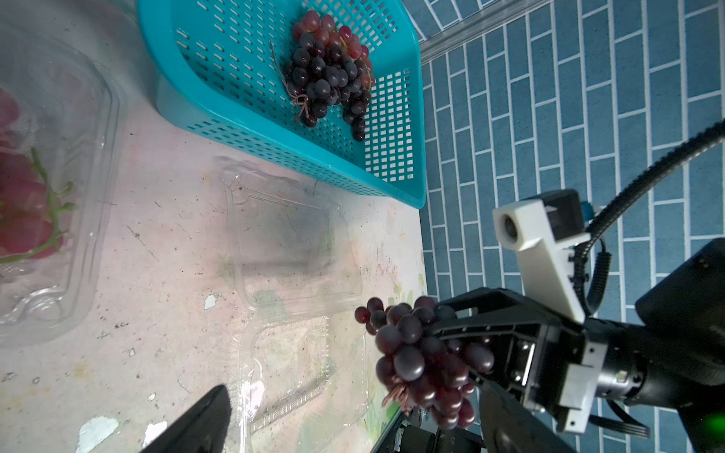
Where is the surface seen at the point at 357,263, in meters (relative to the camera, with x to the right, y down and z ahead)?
(0.004, 0.032, 0.414)

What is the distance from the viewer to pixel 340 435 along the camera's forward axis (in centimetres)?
35.9

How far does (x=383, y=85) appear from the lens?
42.4 cm

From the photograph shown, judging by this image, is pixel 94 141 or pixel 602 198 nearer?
pixel 94 141

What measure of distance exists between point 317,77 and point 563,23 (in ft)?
1.840

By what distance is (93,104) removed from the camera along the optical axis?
0.568 ft

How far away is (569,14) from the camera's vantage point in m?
0.507

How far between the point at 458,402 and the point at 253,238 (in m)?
0.224

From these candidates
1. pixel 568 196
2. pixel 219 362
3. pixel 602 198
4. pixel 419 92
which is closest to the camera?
pixel 568 196

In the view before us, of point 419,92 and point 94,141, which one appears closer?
point 94,141

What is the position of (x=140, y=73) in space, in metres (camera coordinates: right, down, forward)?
(-0.164, -0.123, 0.195)

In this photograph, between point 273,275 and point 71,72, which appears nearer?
point 71,72

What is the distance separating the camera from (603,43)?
0.485 metres

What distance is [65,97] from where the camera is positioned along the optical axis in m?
0.163

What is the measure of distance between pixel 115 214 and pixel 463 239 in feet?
2.197

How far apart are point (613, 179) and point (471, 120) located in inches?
11.93

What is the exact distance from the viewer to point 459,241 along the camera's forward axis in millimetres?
676

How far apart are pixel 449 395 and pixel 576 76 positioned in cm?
66.1

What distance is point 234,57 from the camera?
0.850 ft

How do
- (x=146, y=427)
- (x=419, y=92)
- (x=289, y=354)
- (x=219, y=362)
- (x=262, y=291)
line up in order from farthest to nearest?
(x=419, y=92) → (x=289, y=354) → (x=262, y=291) → (x=219, y=362) → (x=146, y=427)

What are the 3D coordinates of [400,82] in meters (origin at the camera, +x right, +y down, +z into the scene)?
(0.075, -0.242, 0.410)

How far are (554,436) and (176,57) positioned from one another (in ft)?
0.649

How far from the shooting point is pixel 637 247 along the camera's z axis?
0.490 m
